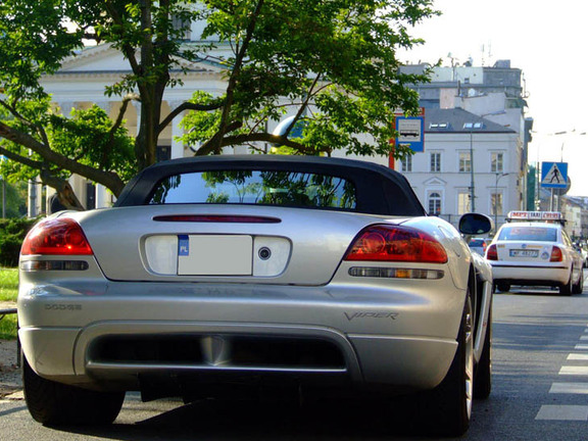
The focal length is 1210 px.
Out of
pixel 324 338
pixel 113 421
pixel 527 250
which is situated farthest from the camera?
pixel 527 250

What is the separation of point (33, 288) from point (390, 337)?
5.50 ft

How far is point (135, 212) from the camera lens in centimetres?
568

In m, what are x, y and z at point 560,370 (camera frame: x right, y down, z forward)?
(2.14, 1.20, 9.76)

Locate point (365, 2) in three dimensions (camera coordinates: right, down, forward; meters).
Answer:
(1.37, -4.16, 23.16)

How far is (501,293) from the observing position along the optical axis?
27.6 m

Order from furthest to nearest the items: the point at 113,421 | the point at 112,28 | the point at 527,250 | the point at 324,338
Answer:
the point at 527,250
the point at 112,28
the point at 113,421
the point at 324,338

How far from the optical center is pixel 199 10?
2234cm

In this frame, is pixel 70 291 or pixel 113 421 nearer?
pixel 70 291

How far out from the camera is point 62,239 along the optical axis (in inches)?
224

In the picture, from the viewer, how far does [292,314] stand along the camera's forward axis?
17.3ft

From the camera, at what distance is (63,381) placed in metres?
5.66

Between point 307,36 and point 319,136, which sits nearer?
point 307,36

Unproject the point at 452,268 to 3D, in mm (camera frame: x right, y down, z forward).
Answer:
(742, 227, 5678)

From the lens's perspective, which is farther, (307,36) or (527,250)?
(527,250)

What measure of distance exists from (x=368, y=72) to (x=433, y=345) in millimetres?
18388

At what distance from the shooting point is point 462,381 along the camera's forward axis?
230 inches

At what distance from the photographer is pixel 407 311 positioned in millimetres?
5345

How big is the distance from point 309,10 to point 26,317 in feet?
53.6

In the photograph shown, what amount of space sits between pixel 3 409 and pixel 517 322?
10928mm

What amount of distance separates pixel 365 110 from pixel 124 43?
285 inches

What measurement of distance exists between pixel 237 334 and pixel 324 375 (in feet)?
1.41

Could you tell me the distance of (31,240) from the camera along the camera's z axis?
5.75m
